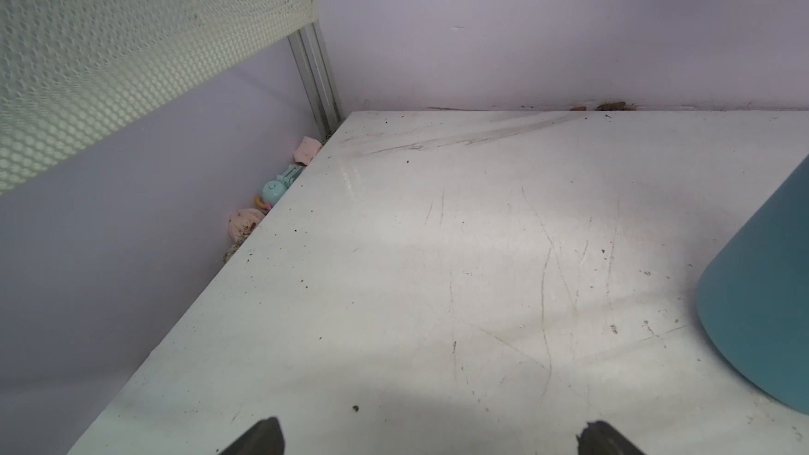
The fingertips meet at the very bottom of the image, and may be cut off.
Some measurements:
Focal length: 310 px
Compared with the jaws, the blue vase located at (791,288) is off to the right.
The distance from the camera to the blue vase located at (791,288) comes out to 12.2cm.
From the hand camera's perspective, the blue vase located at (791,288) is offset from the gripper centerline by 2.4cm up.
